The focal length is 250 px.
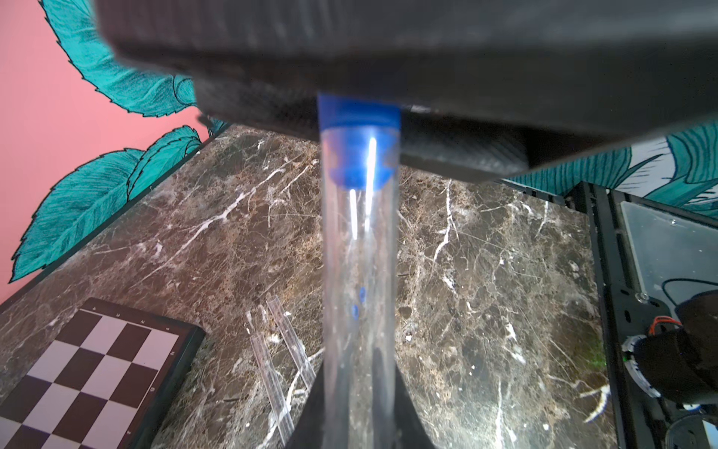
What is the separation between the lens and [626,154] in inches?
17.20

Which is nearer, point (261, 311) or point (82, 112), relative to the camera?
point (261, 311)

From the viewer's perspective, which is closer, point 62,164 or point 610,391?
point 610,391

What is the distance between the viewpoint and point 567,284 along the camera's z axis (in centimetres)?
36.9

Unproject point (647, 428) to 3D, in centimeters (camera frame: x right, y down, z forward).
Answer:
(31.3, 21.0, 26.7)

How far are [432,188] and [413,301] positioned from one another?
213 millimetres

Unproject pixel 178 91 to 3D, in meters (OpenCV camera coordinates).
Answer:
(-0.329, -0.224, 0.475)

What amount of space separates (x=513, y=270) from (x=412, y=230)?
15.8 centimetres

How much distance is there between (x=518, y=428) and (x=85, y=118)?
675 mm

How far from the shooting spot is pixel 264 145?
0.523m

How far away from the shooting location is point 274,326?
0.321 meters

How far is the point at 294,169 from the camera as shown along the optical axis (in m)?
0.484

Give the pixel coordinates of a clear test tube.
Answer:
[359, 272]

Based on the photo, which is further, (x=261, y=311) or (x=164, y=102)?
(x=164, y=102)

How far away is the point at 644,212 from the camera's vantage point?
0.452 m

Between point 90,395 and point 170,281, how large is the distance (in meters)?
0.130

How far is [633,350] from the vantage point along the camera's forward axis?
300 millimetres

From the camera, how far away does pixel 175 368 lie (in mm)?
268
